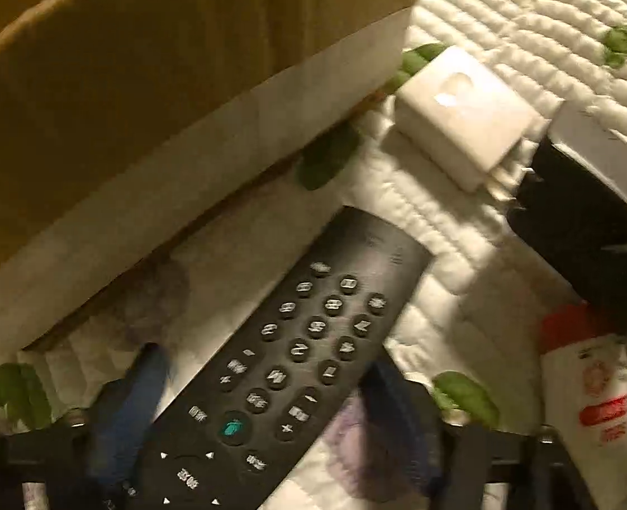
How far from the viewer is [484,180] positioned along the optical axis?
4.95 inches

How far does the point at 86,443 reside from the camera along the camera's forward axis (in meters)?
0.06

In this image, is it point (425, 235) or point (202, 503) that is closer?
point (202, 503)

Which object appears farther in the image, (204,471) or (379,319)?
(379,319)

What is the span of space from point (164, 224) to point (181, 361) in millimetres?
49

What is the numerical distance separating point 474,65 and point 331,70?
8.0cm

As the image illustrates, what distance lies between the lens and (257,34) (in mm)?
67

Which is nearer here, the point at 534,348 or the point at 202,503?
the point at 202,503

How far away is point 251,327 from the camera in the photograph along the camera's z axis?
4.15 inches

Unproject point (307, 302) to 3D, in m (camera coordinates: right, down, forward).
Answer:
(-0.002, 0.015, 0.111)

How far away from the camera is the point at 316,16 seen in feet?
0.24

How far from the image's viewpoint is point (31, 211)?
5.7 cm

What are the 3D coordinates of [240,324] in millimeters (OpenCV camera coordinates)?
(-26, 25, 119)

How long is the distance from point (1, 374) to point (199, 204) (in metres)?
0.12

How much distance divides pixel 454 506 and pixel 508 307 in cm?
8.8

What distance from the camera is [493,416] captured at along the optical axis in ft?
0.34

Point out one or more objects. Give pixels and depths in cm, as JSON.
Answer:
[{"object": "black remote", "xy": [277, 404], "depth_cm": 9.3}]

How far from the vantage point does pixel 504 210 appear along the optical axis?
0.13m
